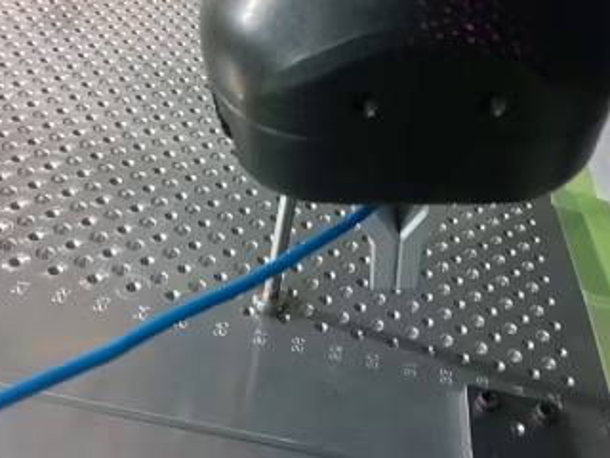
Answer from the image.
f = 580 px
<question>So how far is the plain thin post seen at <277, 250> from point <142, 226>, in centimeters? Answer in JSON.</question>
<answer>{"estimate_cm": 10.0}</answer>
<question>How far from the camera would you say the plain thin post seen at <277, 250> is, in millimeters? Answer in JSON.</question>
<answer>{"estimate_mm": 288}</answer>
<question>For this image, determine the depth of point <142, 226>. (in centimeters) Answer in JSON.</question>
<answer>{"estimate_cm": 34.6}</answer>
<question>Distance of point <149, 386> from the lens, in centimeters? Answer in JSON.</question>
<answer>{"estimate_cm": 26.9}</answer>
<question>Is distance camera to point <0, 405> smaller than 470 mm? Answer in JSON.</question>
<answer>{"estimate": true}</answer>
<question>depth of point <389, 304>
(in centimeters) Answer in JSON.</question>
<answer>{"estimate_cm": 33.0}</answer>
